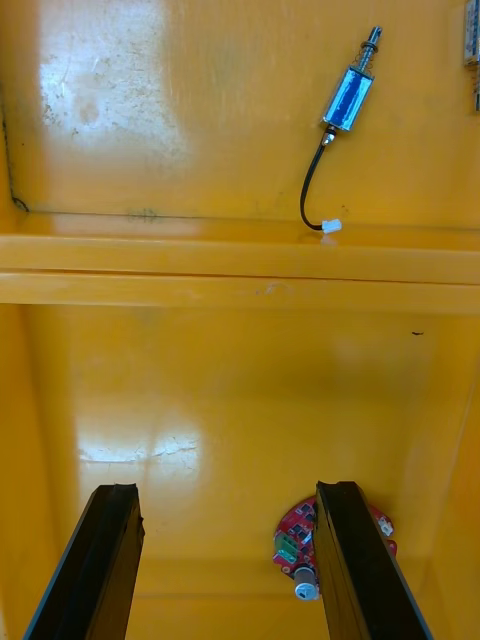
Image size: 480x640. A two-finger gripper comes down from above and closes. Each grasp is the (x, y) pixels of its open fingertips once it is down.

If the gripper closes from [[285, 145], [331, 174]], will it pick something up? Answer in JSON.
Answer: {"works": false, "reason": "misses"}

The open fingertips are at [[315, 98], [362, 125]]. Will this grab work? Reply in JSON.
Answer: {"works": true}

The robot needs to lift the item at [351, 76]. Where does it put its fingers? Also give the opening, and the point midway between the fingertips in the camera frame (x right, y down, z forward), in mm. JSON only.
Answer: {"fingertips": [[324, 63], [383, 97]], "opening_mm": 37, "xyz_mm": [66, -123, 209]}

